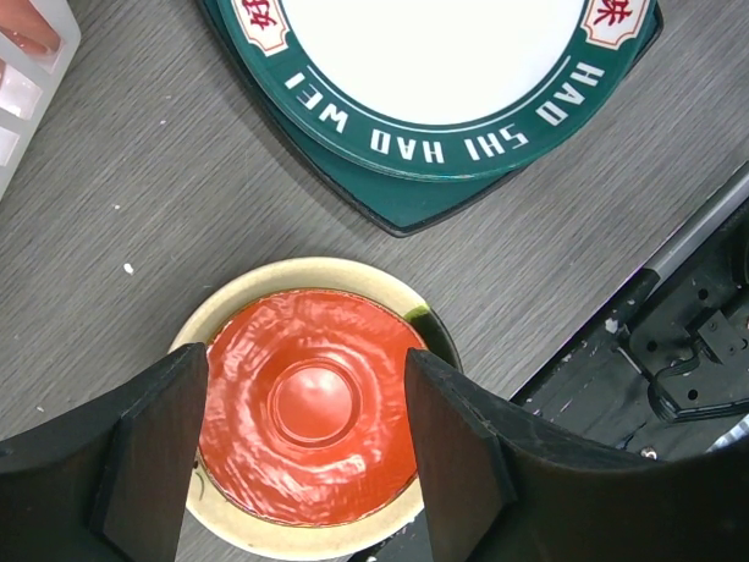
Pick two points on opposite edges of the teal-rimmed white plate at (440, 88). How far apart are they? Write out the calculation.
Physical span ~ 15.9 cm
Edge pixels: (264, 90), (612, 90)
Span in the image = 612 - 264 = 348 px
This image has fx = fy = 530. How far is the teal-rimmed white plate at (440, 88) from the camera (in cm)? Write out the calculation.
Depth = focal length * physical span / span in the image = 530 * 15.9 / 348 = 24.2 cm
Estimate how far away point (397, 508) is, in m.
0.26
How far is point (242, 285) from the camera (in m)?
0.24
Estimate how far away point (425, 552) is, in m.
0.29
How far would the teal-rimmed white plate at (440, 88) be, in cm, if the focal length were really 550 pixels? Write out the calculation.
Depth = focal length * physical span / span in the image = 550 * 15.9 / 348 = 25.1 cm
